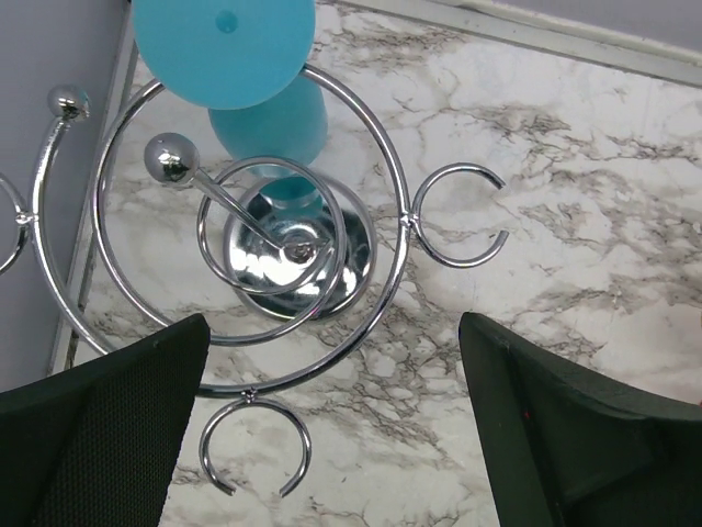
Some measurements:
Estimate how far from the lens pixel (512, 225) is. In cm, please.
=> 43.2 centimeters
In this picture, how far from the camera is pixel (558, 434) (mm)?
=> 81 millimeters
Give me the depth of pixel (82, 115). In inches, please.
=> 6.4 inches
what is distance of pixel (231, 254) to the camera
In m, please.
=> 0.395 meters
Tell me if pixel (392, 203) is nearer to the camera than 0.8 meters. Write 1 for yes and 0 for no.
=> 1
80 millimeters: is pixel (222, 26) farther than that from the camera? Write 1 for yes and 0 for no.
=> 1
